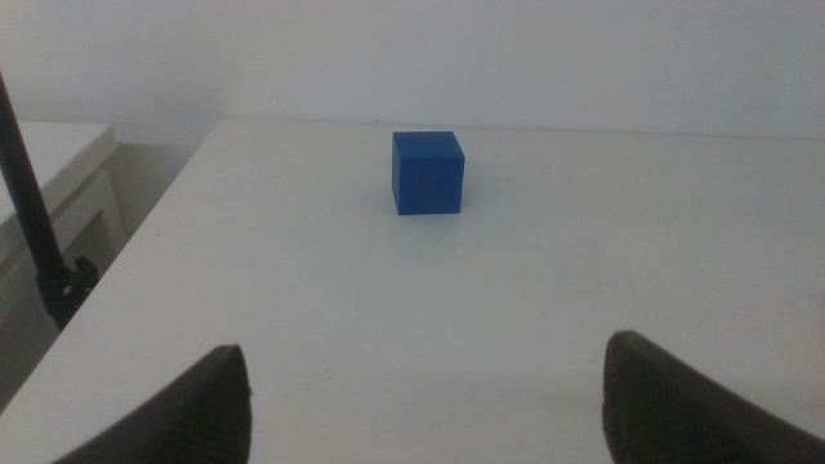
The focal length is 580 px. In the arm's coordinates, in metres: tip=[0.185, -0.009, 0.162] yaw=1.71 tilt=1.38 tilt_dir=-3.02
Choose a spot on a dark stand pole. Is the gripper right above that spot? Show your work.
Dark stand pole: at (31, 221)
Where the gripper would land: below the image
Gap right in the image ≈ -0.275 m
Gap up in the image ≈ 0.291 m
Image right, in the arm's axes = (cos(yaw), sin(yaw)) = (cos(1.71), sin(1.71)) = (-0.139, 0.990)
Image up, in the arm's axes = (-sin(yaw), cos(yaw)) = (-0.990, -0.139)
Move = gap right × image right + gap up × image up = -0.275 × (-0.139, 0.990) + 0.291 × (-0.990, -0.139) = (-0.250, -0.313) m
Target = tip + move = (0.185, -0.009) + (-0.250, -0.313) = (-0.065, -0.322) m
Length of the move = √((-0.250)² + (-0.313)²) = 0.401 m
Lined up (within 0.02 m)? 0.401 ≥ 0.02, so no
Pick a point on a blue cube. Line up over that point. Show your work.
Blue cube: at (428, 173)
Where the gripper would land: below the image
Gap right in the image ≈ 0.018 m
Gap up in the image ≈ 0.321 m
Image right, in the arm's axes = (cos(yaw), sin(yaw)) = (cos(1.71), sin(1.71)) = (-0.139, 0.990)
Image up, in the arm's axes = (-sin(yaw), cos(yaw)) = (-0.990, -0.139)
Move = gap right × image right + gap up × image up = 0.018 × (-0.139, 0.990) + 0.321 × (-0.990, -0.139) = (-0.320, -0.027) m
Target = tip + move = (0.185, -0.009) + (-0.320, -0.027) = (-0.135, -0.036) m
Length of the move = √((-0.320)² + (-0.027)²) = 0.321 m
Lined up before moving (within 0.02 m)? 0.321 ≥ 0.02, so no
